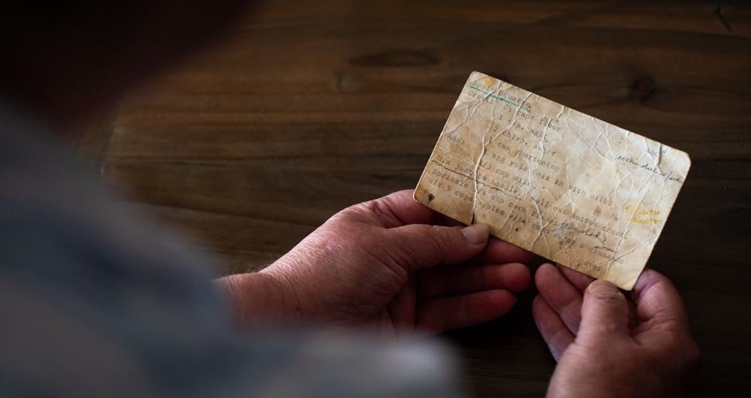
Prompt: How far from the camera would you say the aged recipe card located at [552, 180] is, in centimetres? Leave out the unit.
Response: 51.6

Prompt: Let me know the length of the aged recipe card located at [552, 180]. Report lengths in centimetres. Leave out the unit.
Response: 12.3

